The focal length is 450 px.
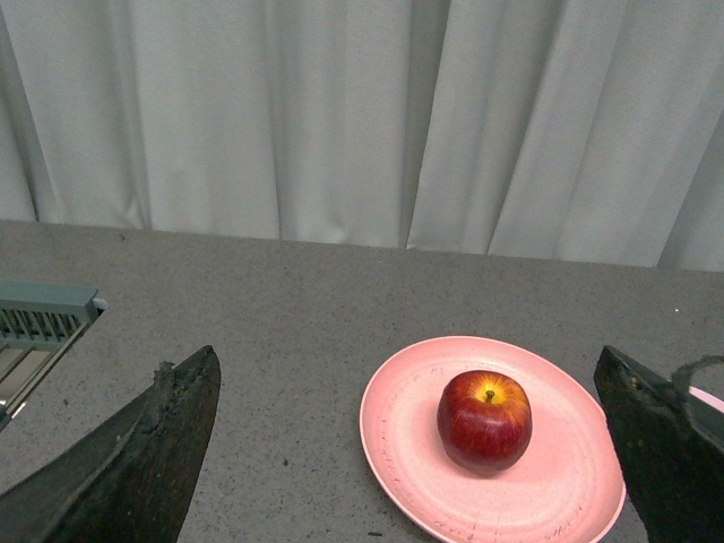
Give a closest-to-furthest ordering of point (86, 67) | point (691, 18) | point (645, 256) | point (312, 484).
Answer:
point (312, 484) → point (691, 18) → point (86, 67) → point (645, 256)

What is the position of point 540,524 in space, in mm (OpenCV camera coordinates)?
(139, 192, 349)

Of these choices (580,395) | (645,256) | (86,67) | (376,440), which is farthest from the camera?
(645,256)

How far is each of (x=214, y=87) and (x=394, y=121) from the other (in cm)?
24.3

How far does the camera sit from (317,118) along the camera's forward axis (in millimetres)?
614

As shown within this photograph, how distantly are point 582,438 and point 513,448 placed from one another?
0.109 m

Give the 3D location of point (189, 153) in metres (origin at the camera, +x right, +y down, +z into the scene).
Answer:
(-0.248, -0.180, 0.649)

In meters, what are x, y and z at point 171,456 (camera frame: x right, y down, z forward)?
(-0.033, 0.031, 0.078)

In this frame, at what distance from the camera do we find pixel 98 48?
0.590 metres

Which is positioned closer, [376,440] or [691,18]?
[376,440]

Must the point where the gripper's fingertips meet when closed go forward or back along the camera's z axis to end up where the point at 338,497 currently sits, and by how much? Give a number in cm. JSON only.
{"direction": "forward", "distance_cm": 26.2}

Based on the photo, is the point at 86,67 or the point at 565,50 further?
the point at 86,67

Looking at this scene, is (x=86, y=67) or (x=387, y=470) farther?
(x=86, y=67)

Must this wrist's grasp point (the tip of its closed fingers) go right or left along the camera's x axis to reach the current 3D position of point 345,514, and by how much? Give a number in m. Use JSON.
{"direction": "left", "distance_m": 0.023}

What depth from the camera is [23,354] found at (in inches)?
22.31

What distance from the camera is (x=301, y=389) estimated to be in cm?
45.9

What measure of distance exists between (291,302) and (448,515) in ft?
1.054

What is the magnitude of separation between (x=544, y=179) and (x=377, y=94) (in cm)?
26.0

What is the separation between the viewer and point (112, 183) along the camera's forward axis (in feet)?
2.269

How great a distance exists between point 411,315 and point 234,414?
249 millimetres

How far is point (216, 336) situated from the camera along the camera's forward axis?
0.523 meters

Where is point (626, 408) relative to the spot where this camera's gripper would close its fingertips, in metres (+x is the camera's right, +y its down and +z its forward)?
(0.042, 0.007, -0.014)

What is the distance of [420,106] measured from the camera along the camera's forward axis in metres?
0.603

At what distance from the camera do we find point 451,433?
36.1 cm

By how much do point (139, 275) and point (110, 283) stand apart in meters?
0.037

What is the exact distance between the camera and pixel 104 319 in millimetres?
540

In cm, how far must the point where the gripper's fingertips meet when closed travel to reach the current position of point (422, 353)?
38.7
